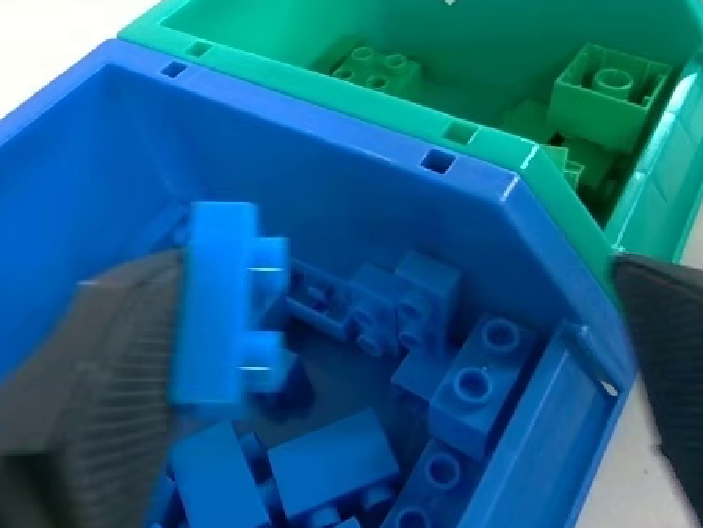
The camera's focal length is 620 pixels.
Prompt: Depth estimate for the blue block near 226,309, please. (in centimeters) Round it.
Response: 9 cm or so.

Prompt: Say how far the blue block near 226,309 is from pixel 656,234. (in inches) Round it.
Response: About 5 in apart.

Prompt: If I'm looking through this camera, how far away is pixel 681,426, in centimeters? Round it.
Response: Maybe 8 cm.

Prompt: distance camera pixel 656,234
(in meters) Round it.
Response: Around 0.18 m.

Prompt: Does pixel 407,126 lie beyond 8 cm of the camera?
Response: Yes

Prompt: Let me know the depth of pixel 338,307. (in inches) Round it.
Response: 8 in from the camera.

